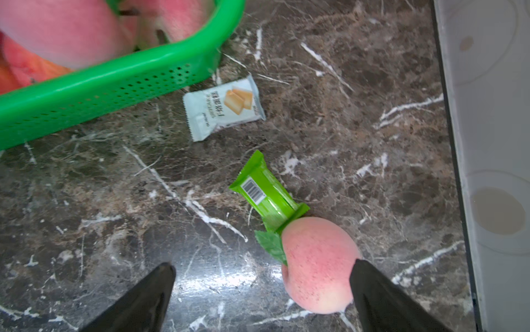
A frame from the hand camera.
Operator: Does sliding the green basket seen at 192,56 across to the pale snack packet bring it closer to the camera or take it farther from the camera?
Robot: Farther.
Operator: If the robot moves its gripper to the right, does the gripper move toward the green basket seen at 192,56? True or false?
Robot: False.
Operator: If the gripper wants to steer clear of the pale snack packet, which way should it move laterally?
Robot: Right.
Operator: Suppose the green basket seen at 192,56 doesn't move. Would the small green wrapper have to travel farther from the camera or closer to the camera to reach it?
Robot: Closer.
